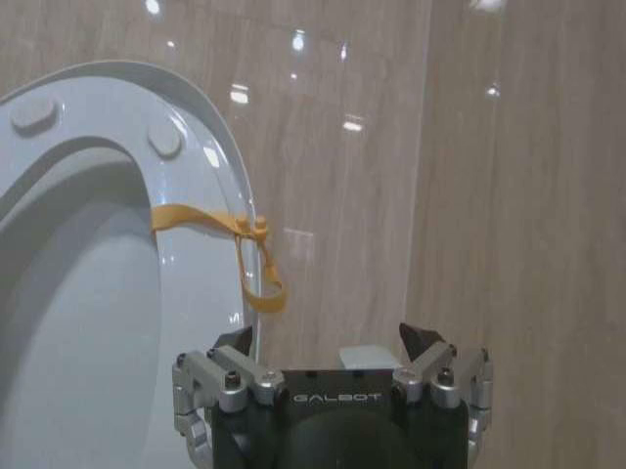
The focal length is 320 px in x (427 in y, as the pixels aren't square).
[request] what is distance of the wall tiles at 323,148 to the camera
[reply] 26.6 inches.
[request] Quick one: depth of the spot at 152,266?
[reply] 14.5 inches.
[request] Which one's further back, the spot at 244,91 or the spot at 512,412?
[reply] The spot at 244,91.
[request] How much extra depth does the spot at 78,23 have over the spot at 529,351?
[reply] 9.9 inches.
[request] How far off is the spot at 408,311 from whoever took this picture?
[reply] 25.7 inches.
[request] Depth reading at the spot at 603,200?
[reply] 12.4 inches.
